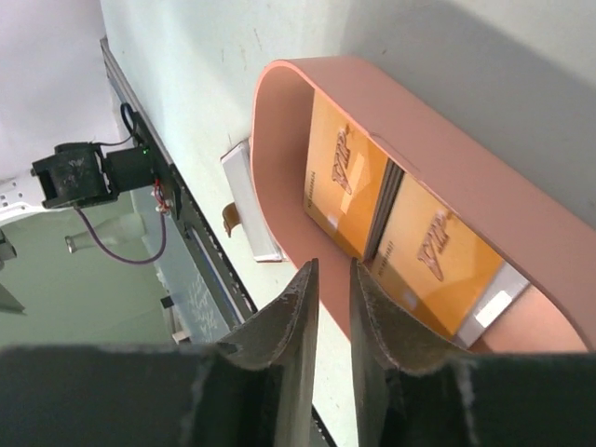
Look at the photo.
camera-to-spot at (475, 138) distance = 14.5 centimetres.
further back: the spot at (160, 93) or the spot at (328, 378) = The spot at (160, 93).
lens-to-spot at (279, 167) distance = 22.8 centimetres.
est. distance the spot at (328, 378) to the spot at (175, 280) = 60.0 centimetres.
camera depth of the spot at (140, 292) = 167.5 centimetres.
